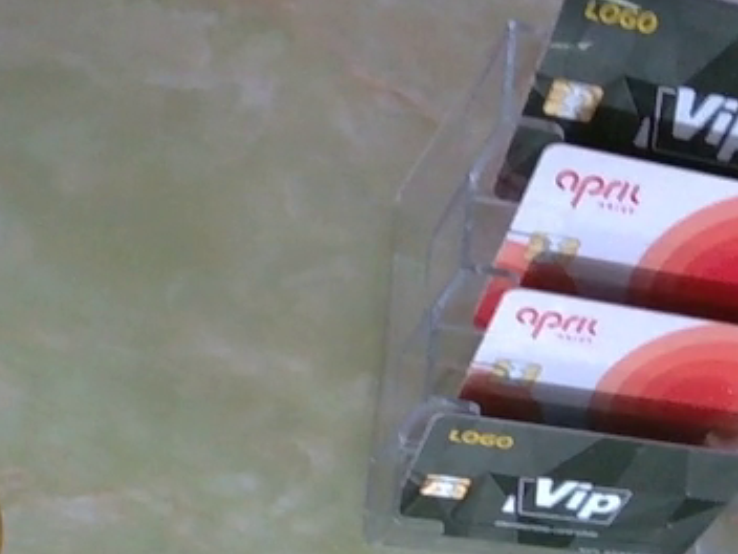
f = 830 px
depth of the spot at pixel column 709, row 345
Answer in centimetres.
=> 19.1 cm
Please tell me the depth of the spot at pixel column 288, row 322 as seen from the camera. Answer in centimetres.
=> 24.0 cm
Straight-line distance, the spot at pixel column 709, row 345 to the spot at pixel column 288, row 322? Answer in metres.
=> 0.114 m
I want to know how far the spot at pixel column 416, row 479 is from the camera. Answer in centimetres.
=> 20.7 cm
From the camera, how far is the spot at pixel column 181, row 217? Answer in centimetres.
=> 24.2 cm
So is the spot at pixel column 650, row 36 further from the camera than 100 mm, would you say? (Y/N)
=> Y
